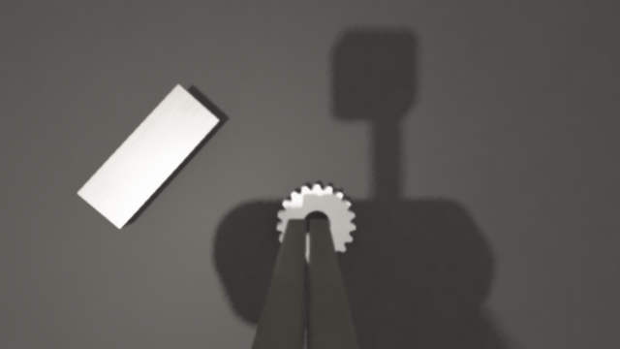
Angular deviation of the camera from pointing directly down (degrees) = 5
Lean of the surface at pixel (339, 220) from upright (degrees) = 90
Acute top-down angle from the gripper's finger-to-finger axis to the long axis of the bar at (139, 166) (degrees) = 49
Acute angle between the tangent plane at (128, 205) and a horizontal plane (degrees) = 0
